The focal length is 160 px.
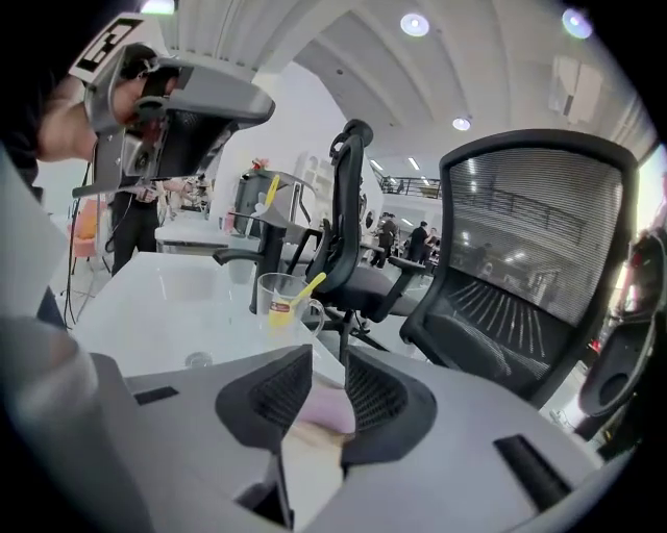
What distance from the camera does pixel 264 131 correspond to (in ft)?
4.67

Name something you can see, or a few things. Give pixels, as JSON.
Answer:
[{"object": "soap", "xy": [325, 407]}, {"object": "cup", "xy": [283, 298]}]

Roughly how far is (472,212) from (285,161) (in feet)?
8.93

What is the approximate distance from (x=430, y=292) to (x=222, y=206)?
1.81m

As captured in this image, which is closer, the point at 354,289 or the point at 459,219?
the point at 459,219

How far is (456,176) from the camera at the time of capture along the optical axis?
308 mm

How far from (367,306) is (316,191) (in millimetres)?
2583

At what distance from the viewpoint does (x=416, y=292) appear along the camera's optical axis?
9.587 ft

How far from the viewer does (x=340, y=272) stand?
573 millimetres

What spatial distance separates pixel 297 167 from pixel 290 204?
5.055 ft

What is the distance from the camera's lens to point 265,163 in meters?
1.17

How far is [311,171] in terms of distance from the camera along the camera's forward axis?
7.918 ft

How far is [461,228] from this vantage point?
0.35 metres

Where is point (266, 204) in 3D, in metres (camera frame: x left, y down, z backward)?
(0.164, -0.163, -0.366)

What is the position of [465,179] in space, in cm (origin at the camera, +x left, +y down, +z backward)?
(-33.2, -22.2, -28.8)

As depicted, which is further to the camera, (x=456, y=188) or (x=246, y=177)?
(x=246, y=177)

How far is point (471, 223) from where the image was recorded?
0.31 metres
